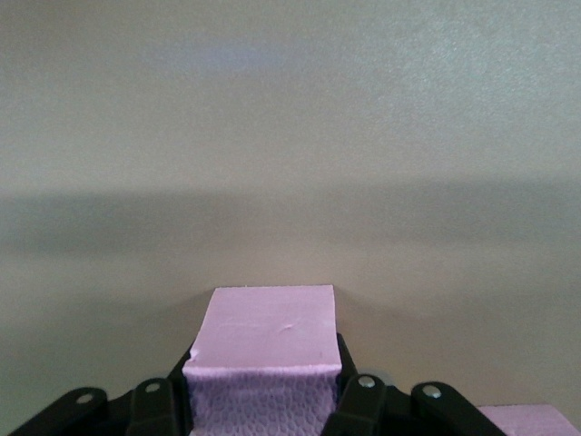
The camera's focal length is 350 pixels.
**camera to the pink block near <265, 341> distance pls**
around 130 mm

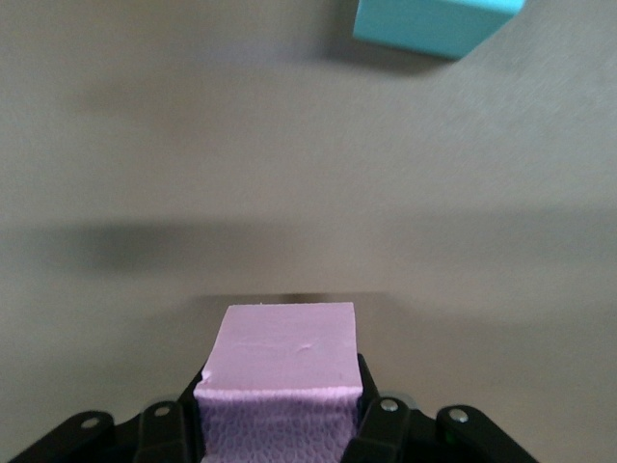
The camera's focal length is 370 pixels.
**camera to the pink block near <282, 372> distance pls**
around 125 mm

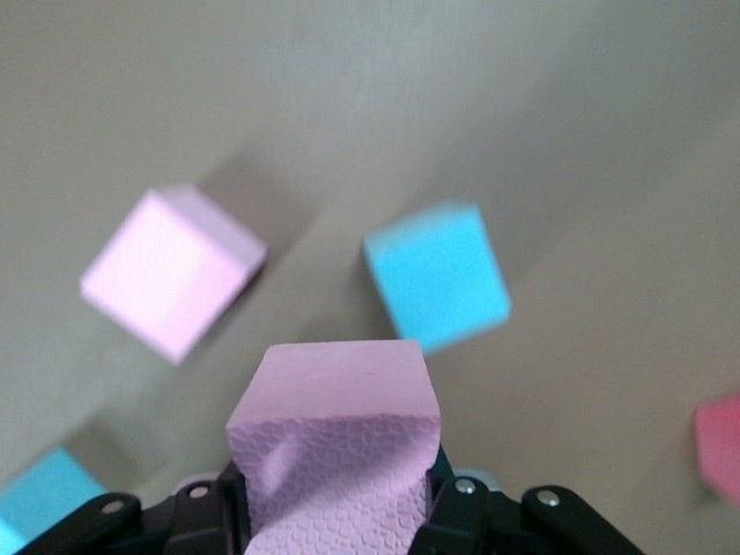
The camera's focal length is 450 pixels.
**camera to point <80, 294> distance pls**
around 281 mm

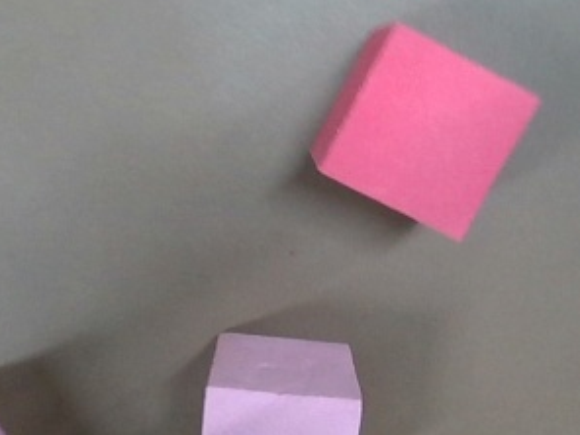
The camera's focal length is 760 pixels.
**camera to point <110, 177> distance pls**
around 328 mm

